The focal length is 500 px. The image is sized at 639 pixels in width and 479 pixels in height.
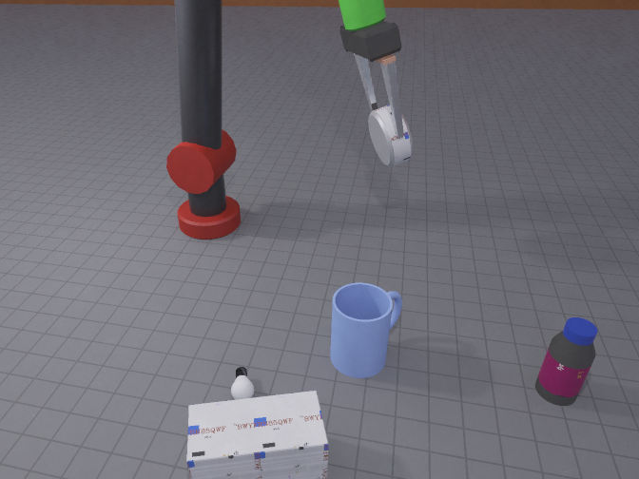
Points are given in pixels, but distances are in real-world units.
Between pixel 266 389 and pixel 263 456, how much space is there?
0.15 meters

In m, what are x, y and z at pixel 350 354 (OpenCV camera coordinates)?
(0.036, 0.137, 0.605)

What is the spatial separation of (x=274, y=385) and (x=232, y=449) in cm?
15.7

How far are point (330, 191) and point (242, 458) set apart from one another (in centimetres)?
65.4

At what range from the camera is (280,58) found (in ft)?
6.34

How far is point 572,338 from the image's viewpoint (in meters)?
0.56

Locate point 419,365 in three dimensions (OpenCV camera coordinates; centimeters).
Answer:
(12.5, 15.9, 64.6)

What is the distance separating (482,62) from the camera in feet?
6.12

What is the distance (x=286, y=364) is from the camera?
2.098ft

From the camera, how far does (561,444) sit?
1.833ft

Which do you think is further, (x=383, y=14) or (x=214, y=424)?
(x=383, y=14)

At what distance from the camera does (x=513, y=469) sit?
532 millimetres

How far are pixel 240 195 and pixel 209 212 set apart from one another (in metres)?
0.15

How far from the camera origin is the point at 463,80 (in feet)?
5.51

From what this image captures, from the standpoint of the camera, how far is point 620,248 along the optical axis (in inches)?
34.41

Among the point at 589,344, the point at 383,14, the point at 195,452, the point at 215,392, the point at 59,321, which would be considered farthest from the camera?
the point at 59,321

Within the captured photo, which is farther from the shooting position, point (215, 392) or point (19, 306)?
point (19, 306)
